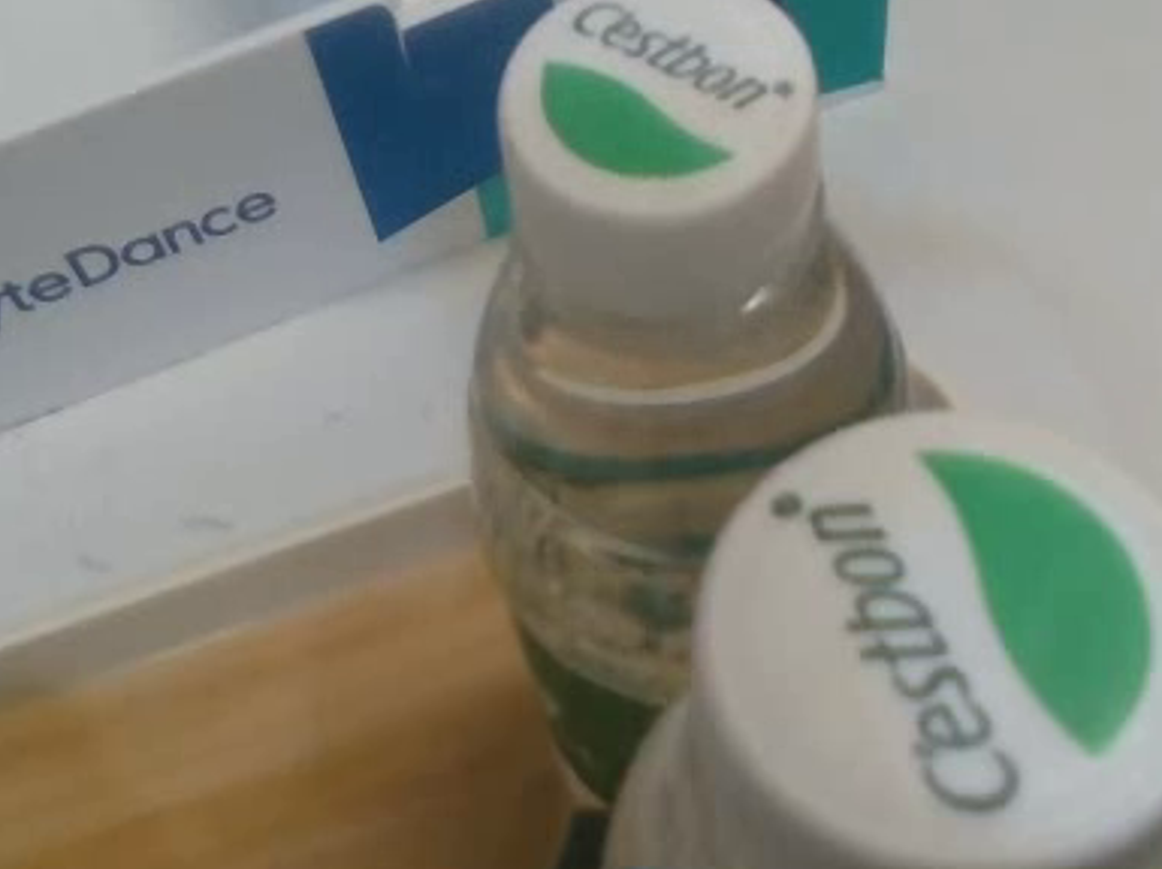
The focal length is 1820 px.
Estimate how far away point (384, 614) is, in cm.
37.1
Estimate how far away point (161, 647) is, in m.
0.37
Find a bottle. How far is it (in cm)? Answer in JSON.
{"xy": [686, 321], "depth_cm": 18.7}
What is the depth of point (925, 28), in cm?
42.9
